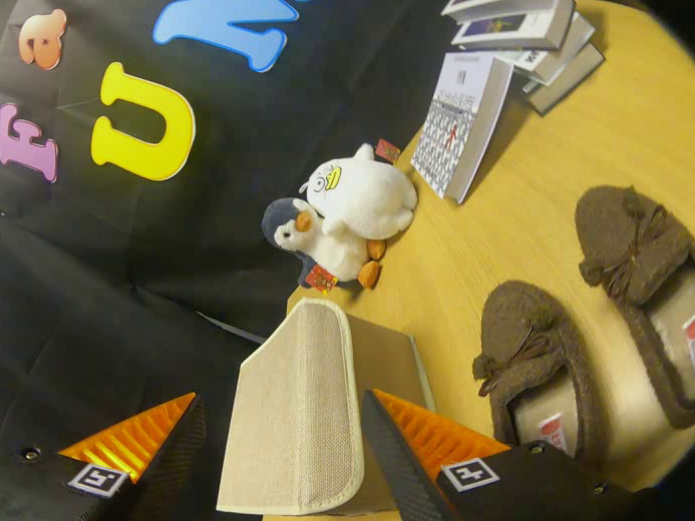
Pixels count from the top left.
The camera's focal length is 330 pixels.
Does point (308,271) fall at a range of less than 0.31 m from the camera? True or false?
False.
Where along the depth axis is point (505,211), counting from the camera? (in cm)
38.2 cm.
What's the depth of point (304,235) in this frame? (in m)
0.554 m.
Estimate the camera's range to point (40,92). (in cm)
47.7 cm.
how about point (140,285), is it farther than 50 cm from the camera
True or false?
True.
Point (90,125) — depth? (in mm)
586 mm.
